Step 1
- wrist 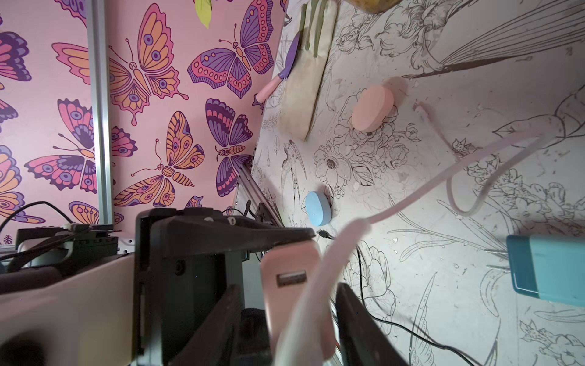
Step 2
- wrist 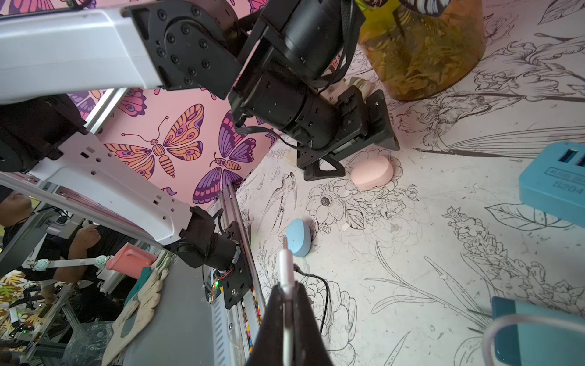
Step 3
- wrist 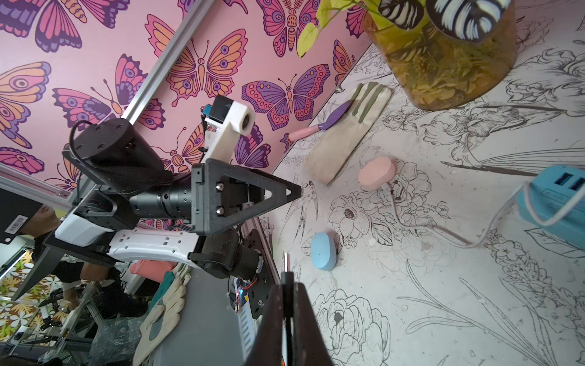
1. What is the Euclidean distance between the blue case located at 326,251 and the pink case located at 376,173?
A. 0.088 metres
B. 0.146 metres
B
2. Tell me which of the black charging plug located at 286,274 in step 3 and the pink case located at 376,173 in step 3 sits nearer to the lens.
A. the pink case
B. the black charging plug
B
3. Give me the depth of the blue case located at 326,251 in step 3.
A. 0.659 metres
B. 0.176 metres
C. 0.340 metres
C
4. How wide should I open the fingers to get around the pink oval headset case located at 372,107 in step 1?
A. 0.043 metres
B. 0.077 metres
A
